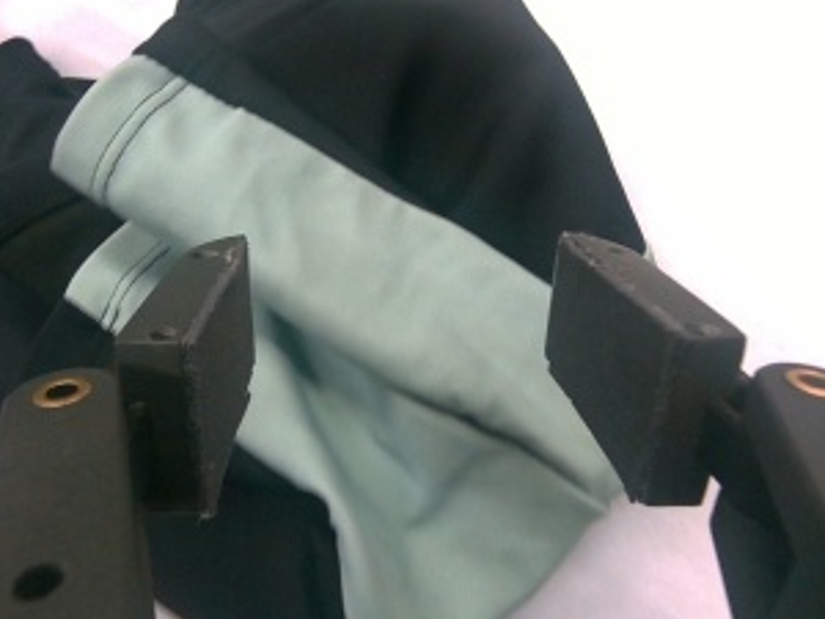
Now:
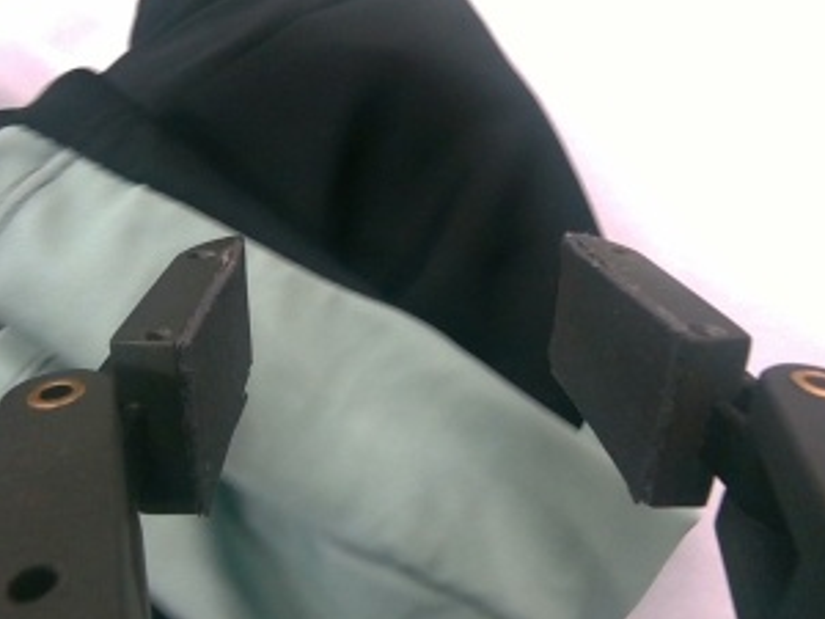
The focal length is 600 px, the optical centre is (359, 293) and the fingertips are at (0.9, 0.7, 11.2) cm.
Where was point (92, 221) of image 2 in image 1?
[205, 134]
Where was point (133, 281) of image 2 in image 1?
[242, 181]
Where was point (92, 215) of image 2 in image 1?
[204, 129]
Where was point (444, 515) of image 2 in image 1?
[497, 374]
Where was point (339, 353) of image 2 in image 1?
[406, 249]
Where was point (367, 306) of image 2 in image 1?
[424, 216]
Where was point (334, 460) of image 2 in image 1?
[408, 330]
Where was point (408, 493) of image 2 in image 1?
[468, 357]
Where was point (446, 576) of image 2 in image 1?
[502, 421]
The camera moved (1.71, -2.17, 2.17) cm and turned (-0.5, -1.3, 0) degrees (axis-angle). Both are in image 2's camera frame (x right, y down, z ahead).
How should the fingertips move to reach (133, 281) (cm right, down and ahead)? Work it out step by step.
In image 1: (242, 181)
Lens distortion: small
Without the rotation = (242, 181) rotated by (0.5, 1.3, 0) degrees = (256, 176)
Parallax in x = 256 - 133 = 123 px
Pixels from centre = 256 - 359 = -103 px
Depth = (focal length * move right - pixels from centre * move ahead) / parallax = (600 * 1.71 - (-103) * 2.17) / 123 = (1026 - (-223.51)) / 123 = 1249.51 / 123 = 10.2 cm
Right of the camera = (x - centre x) * depth / focal length = (133 - 359) * 10.2 / 600 = -3.8 cm
Down from the camera = (y - centre y) * depth / focal length = (281 - 293) * 10.2 / 600 = -0.2 cm
From the fingertips = (right, down, depth) - fingertips = (-3.8, -0.2, 10.2) - (0.9, 0.7, 11.2) = (-4.7, -0.9, -1.0) cm
Between the fingers? maybe
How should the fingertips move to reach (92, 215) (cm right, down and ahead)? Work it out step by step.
In image 1: (204, 129)
Lens distortion: small
Without the rotation = (204, 129) rotated by (0.5, 1.3, 0) degrees = (218, 124)
Parallax in x = 218 - 92 = 126 px
Pixels from centre = 218 - 359 = -141 px
Depth = (focal length * move right - pixels from centre * move ahead) / parallax = (600 * 1.71 - (-141) * 2.17) / 126 = (1026 - (-305.97)) / 126 = 1331.97 / 126 = 10.6 cm
Right of the camera = (x - centre x) * depth / focal length = (92 - 359) * 10.6 / 600 = -4.7 cm
Down from the camera = (y - centre y) * depth / focal length = (215 - 293) * 10.6 / 600 = -1.4 cm
From the fingertips = (right, down, depth) - fingertips = (-4.7, -1.4, 10.6) - (0.9, 0.7, 11.2) = (-5.6, -2.1, -0.6) cm
Between the fingers? no
